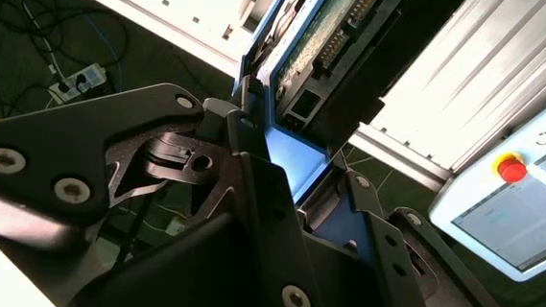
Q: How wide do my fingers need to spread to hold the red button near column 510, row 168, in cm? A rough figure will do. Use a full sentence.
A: Side to side, the width of the red button near column 510, row 168 is about 3 centimeters.
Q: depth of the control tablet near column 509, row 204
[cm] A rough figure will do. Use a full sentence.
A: The control tablet near column 509, row 204 lies at roughly 50 centimeters from the camera.
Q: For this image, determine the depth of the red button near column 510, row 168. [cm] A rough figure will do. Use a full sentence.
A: The camera sees the red button near column 510, row 168 at a depth of 45 centimeters.
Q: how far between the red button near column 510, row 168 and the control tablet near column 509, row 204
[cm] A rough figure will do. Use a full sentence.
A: Going straight from the red button near column 510, row 168 to the control tablet near column 509, row 204 covers 8 centimeters.
